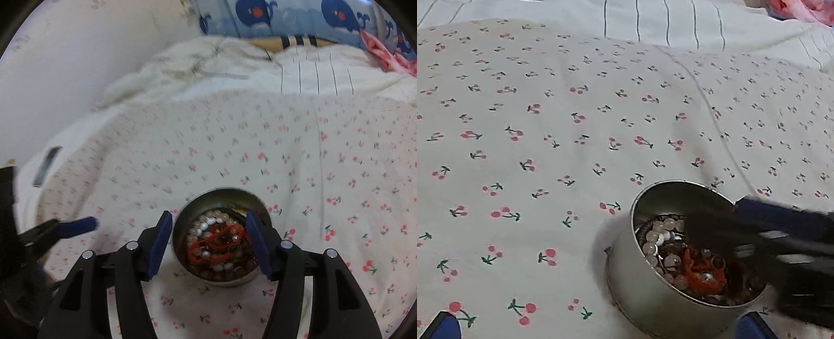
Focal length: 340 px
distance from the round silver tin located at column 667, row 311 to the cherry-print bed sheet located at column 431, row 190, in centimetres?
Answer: 17.2
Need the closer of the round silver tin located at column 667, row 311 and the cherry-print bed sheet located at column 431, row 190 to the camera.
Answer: round silver tin
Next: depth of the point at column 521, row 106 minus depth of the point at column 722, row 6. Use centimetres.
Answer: -32.3
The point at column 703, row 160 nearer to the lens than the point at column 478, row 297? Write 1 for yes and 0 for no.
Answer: 0
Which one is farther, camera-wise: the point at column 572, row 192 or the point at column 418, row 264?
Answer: point at column 572, row 192
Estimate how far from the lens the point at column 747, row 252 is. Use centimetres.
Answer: 13.1
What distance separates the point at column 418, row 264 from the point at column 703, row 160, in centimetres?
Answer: 25.1
